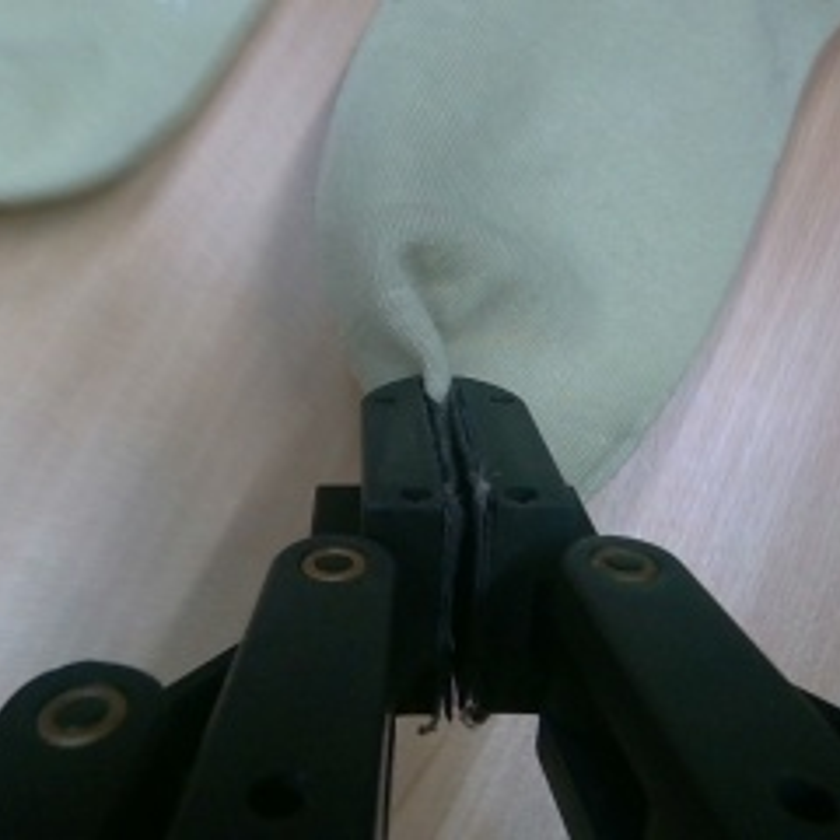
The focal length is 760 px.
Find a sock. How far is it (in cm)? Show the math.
Location: (558, 131)
Opposite edges: (346, 75), (741, 255)
Apparent size = √((741 - 346)² + (255 - 75)²) = 434 px
Real size ≈ 7.8 cm
Depth = focal length · real size / apparent size = 760 · 7.8 / 434 = 13.7 cm
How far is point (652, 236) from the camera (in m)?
0.130
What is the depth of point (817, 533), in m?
0.137
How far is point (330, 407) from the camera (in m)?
0.142
